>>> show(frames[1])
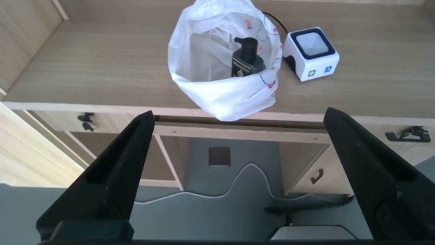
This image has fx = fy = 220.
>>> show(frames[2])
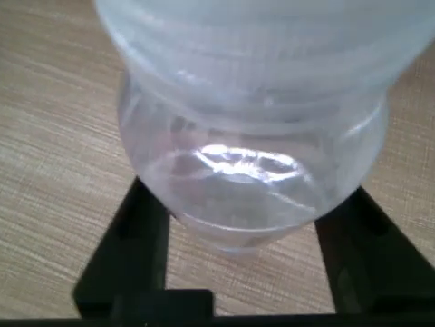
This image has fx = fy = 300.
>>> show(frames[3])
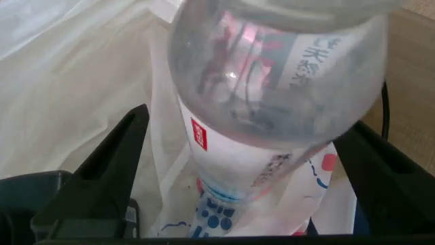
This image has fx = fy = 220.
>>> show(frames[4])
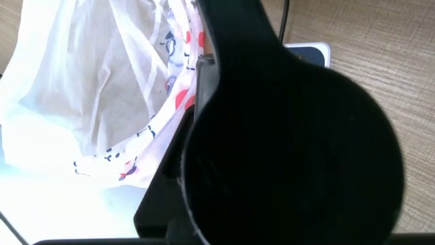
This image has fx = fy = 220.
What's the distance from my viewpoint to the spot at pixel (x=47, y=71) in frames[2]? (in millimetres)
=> About 248 mm.
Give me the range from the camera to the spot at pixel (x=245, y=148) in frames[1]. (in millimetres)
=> Its depth is about 1246 mm.
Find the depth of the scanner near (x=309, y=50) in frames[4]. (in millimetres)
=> Somewhere near 157 mm.
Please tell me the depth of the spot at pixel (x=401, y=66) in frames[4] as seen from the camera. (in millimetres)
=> It's about 187 mm away.
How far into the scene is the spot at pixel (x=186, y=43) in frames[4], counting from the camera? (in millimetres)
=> 192 mm, roughly.
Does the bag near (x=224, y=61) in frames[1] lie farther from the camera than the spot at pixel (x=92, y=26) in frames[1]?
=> Nope.
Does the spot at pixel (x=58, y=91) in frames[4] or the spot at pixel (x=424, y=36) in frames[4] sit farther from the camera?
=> Looks like the spot at pixel (x=58, y=91) in frames[4].
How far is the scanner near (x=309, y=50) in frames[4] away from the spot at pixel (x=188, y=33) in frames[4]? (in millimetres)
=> Looks like 100 mm.
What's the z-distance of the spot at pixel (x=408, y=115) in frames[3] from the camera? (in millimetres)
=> Around 212 mm.
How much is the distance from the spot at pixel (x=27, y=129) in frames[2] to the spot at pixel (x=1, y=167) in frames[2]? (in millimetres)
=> Straight line: 35 mm.
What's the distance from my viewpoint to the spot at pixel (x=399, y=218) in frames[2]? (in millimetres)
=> Depth: 196 mm.
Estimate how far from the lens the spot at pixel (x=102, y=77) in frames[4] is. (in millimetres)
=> Somewhere near 322 mm.
